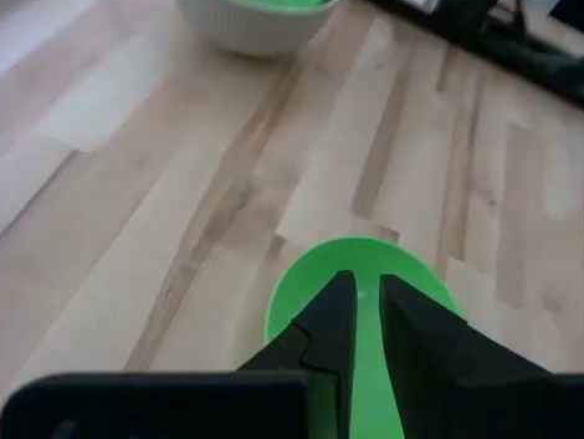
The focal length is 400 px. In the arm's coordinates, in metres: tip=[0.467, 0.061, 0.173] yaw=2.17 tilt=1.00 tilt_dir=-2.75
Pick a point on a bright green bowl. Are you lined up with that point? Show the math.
Bright green bowl: at (373, 258)
Going straight down, the gripper lands at: (267, 400)
Error right in the picture ≈ 0.053 m
Error up in the picture ≈ 0.081 m
Picture right, in the arm's axes = (cos(yaw), sin(yaw)) = (cos(2.17), sin(2.17)) = (-0.564, 0.826)
Picture up, in the arm's axes = (-sin(yaw), cos(yaw)) = (-0.826, -0.564)
Move = error right × picture right + error up × picture up = 0.053 × (-0.564, 0.826) + 0.081 × (-0.826, -0.564) = (-0.097, -0.002) m
New position = tip + move = (0.467, 0.061) + (-0.097, -0.002) = (0.370, 0.059) m
Distance to move = √((-0.097)² + (-0.002)²) = 0.097 m
Lined up (within 0.02 m)? 0.097 ≥ 0.02, so no
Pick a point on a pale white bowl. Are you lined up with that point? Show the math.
Pale white bowl: at (260, 30)
Going straight down, the gripper lands at: (267, 400)
Error right in the picture ≈ -0.043 m
Error up in the picture ≈ 0.242 m
Picture right, in the arm's axes = (cos(yaw), sin(yaw)) = (cos(2.17), sin(2.17)) = (-0.564, 0.826)
Picture up, in the arm's axes = (-sin(yaw), cos(yaw)) = (-0.826, -0.564)
Move = error right × picture right + error up × picture up = -0.043 × (-0.564, 0.826) + 0.242 × (-0.826, -0.564) = (-0.176, -0.172) m
New position = tip + move = (0.467, 0.061) + (-0.176, -0.172) = (0.291, -0.111) m
Distance to move = √((-0.176)² + (-0.172)²) = 0.246 m
Lined up (within 0.02 m)? 0.246 ≥ 0.02, so no
